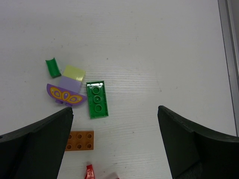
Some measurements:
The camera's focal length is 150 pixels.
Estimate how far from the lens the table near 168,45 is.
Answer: Roughly 319 mm
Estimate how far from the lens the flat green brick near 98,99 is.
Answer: Roughly 264 mm
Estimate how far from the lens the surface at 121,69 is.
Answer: Roughly 288 mm
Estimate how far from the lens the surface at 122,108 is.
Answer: Roughly 278 mm
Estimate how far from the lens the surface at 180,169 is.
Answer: Roughly 93 mm
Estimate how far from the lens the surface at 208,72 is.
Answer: Roughly 333 mm
